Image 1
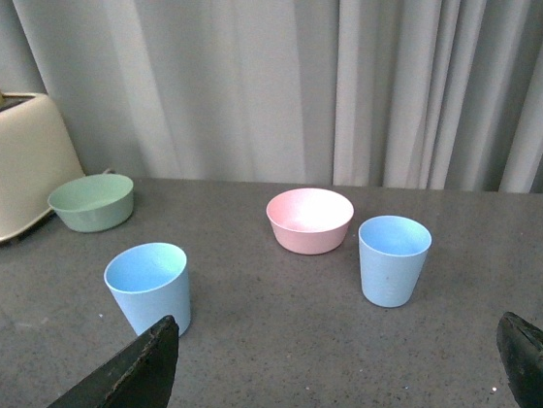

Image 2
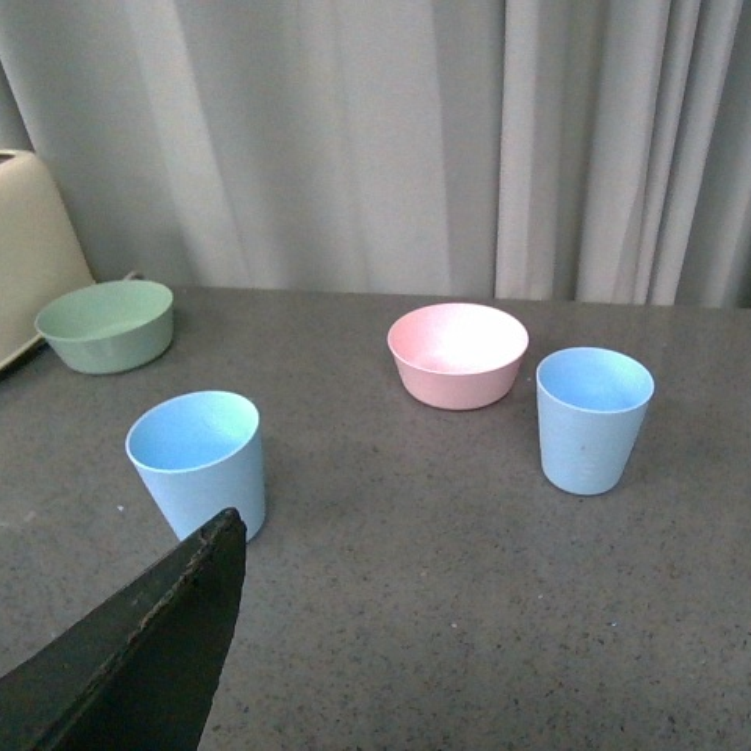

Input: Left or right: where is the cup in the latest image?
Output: Right.
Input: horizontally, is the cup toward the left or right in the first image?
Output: Right.
